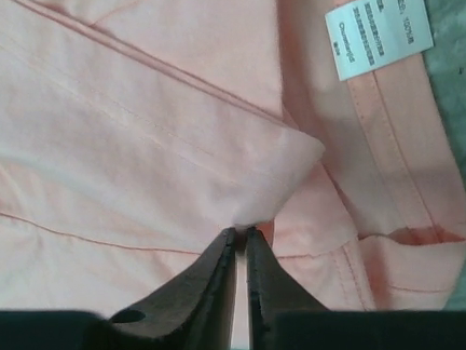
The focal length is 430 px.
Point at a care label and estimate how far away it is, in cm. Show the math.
Pixel: (381, 27)
Edge pixels: (333, 47), (426, 11)
Size in the image = sqrt((426 - 333)^2 + (47 - 11)^2) = 100 px
Real size: about 3.4 cm
Depth = focal length * real size / size in the image = 430 * 3.4 / 100 = 14.6 cm
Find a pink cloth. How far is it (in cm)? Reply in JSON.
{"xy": [124, 94], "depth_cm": 19.1}
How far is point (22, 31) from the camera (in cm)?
19.9
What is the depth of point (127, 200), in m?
0.21
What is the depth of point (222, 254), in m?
0.12
